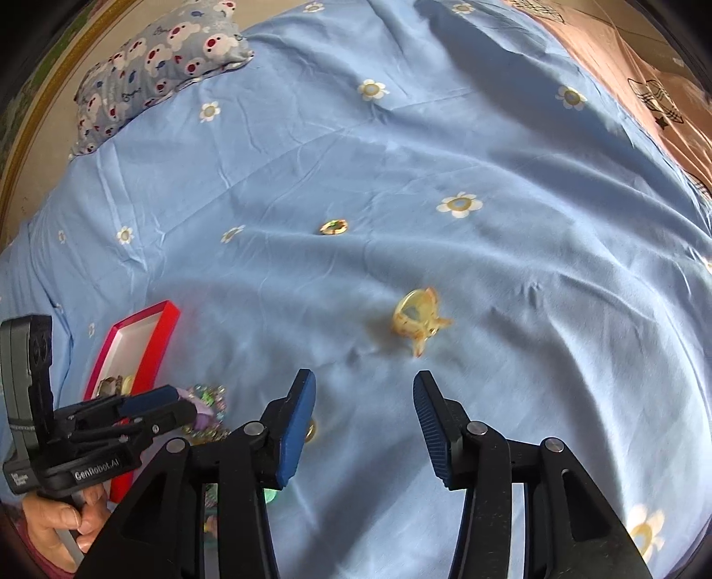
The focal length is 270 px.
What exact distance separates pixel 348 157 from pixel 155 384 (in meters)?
0.412

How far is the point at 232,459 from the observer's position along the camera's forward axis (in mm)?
60

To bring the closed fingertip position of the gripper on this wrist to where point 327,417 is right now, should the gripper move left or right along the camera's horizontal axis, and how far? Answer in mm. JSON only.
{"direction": "left", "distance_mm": 23}

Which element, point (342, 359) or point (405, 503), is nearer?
point (405, 503)

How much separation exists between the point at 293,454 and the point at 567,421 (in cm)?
13.2

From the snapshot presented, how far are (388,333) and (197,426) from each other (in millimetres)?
177

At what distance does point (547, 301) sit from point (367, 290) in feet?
0.433

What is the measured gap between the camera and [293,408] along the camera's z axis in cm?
9.0

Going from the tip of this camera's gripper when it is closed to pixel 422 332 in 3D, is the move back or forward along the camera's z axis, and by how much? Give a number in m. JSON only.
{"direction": "forward", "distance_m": 0.030}

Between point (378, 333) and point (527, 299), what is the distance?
4.10 inches

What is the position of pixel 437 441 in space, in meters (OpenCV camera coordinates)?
(0.025, 0.044, 0.079)

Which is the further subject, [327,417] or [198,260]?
[198,260]

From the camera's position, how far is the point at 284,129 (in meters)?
0.393

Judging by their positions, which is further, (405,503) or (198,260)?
(198,260)

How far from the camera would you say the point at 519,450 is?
0.221ft

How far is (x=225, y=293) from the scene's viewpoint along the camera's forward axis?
0.289 m

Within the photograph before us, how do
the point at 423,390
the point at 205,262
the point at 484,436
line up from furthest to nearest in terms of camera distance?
1. the point at 205,262
2. the point at 423,390
3. the point at 484,436

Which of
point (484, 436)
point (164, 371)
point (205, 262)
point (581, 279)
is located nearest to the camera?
point (484, 436)

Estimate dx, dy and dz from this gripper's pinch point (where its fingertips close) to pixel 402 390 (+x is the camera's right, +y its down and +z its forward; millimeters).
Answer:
(23, 14, 27)

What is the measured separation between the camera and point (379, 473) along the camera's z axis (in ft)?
0.406

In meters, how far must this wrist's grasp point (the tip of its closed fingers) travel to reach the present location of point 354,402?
0.041

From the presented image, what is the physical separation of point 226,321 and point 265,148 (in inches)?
12.85

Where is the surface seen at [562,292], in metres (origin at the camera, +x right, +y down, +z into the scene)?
(0.129, -0.008, 0.141)

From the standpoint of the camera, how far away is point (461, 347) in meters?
0.160

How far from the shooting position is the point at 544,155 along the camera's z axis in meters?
0.267

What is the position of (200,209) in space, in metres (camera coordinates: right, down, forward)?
(-0.316, -0.187, 0.443)

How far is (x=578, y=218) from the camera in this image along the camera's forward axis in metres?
0.195
